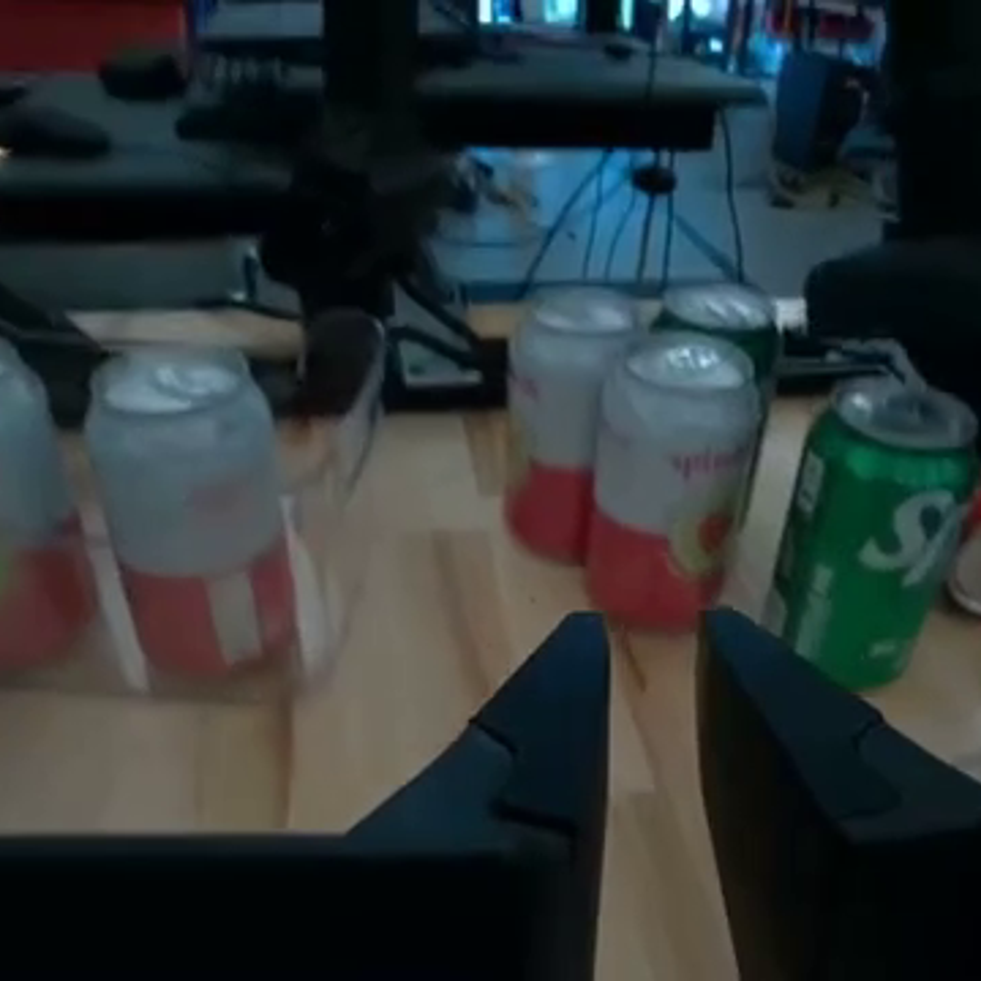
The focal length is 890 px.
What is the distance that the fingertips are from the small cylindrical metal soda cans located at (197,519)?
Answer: ~24.6 centimetres
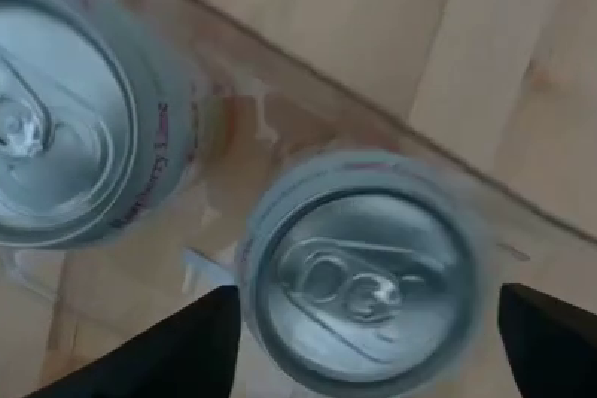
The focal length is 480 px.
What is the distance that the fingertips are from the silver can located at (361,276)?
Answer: ~0.9 centimetres
